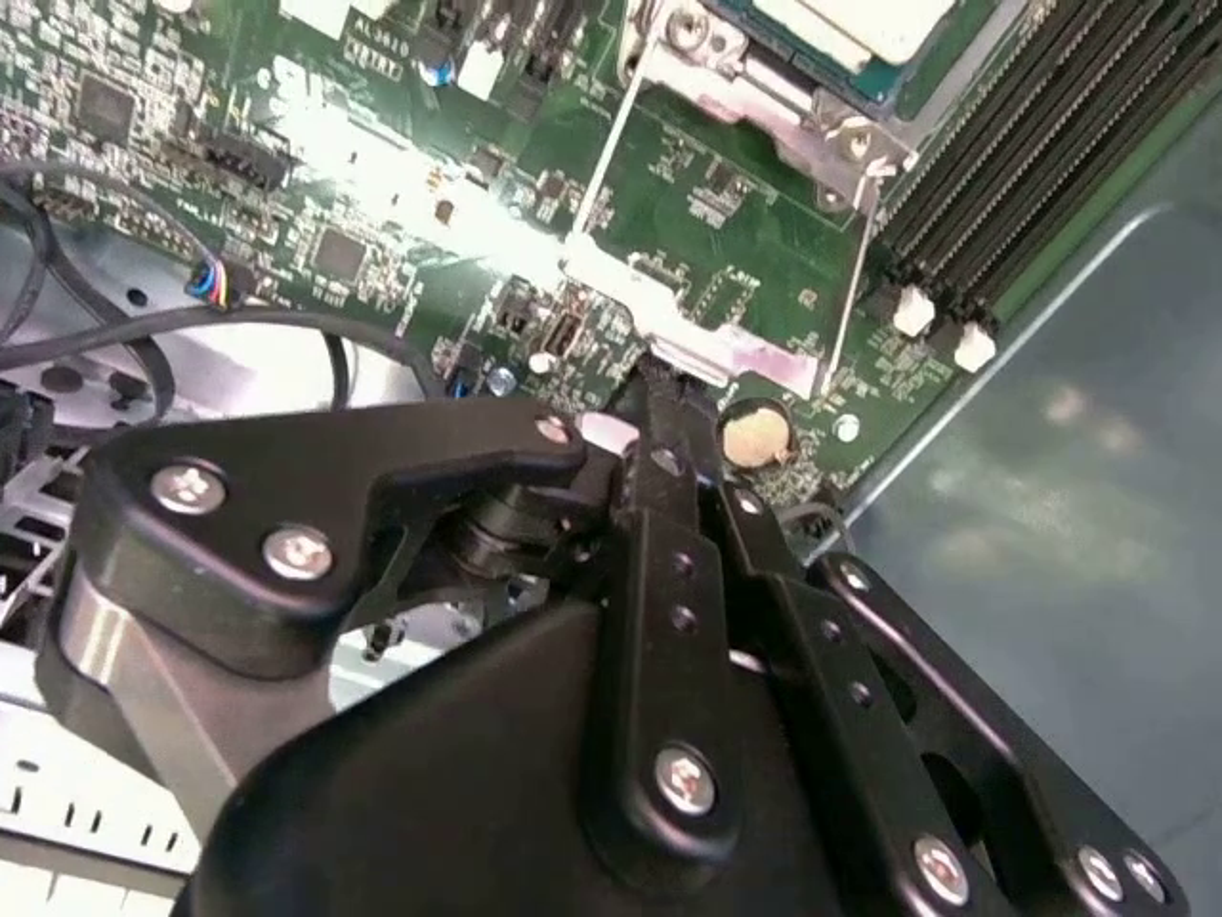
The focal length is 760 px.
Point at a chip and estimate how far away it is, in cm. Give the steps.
Location: (104, 106)
Endpoints: (97, 138), (111, 86)
Size in the image = √((111 - 97)² + (138 - 86)²) = 54 px
Physical size ≈ 1.3 cm
Distance from the camera = focal length · physical size / size in the image = 760 · 1.3 / 54 = 18.3 cm
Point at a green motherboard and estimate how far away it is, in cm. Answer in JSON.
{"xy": [413, 218], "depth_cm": 18.7}
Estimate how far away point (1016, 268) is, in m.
0.190
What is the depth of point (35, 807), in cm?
19.0
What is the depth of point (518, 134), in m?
0.176
